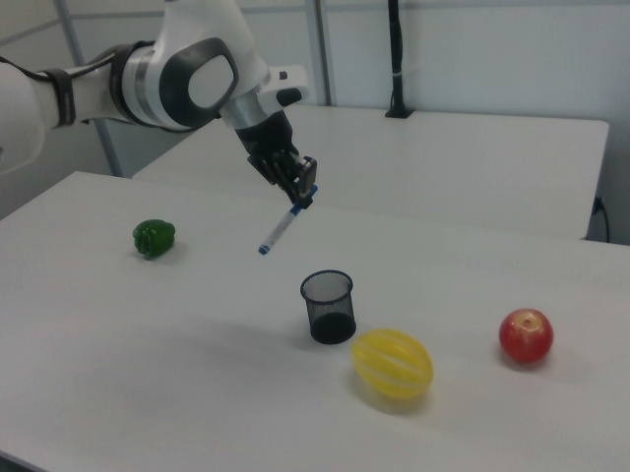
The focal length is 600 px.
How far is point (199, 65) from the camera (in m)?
0.686
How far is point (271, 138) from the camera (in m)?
0.826
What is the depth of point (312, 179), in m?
0.893
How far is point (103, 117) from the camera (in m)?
0.752
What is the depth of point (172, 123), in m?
0.709
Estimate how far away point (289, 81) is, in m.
0.789
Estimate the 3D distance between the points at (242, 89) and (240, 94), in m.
0.008
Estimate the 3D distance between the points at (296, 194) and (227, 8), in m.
0.298
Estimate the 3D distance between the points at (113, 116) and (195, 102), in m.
0.132
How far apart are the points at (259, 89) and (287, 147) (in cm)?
10.0
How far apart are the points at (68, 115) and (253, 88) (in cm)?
22.7
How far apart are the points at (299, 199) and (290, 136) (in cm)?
11.4
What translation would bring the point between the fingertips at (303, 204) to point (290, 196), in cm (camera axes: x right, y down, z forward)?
-2.0, -1.2, -1.4
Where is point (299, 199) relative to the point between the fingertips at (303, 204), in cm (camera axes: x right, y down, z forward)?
-0.6, -0.6, -2.8
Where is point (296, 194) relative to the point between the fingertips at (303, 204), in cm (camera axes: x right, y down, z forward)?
-1.0, -1.3, -3.4
